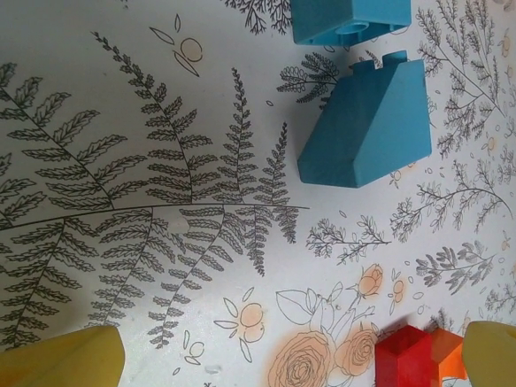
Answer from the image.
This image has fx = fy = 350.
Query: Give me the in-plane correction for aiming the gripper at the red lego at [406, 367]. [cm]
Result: right 6.3 centimeters, down 8.3 centimeters
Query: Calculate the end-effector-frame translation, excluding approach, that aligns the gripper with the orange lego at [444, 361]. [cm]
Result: right 9.2 centimeters, down 9.6 centimeters
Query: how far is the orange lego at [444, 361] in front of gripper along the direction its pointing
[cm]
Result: 7.5 centimeters
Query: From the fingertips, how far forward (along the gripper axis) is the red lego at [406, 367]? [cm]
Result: 6.1 centimeters
